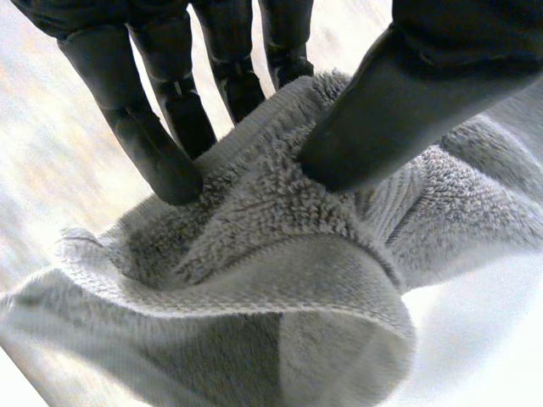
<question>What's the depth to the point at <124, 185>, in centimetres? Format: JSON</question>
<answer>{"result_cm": 57}</answer>
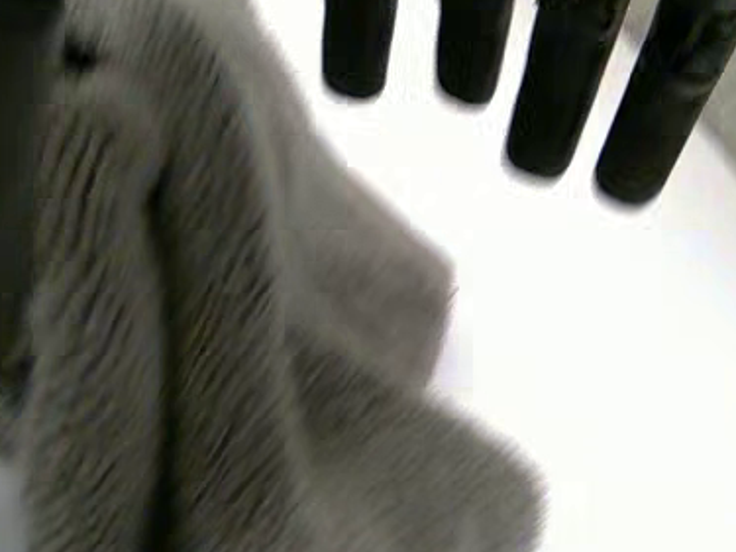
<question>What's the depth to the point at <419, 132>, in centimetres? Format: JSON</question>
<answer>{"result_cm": 43}</answer>
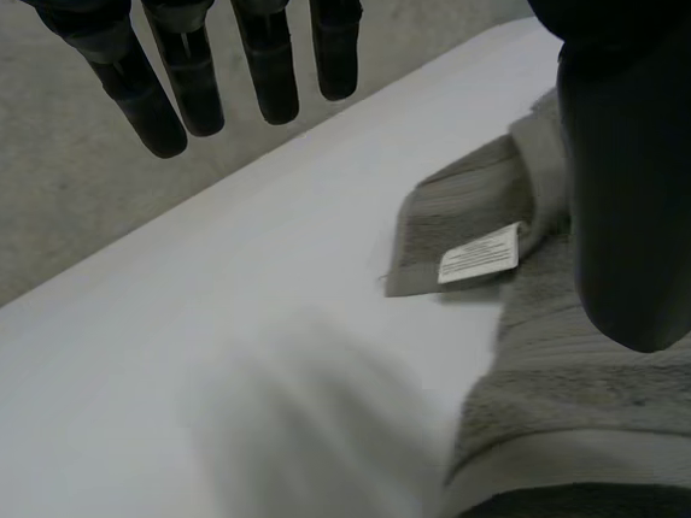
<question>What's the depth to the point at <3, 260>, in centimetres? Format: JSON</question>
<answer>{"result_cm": 63}</answer>
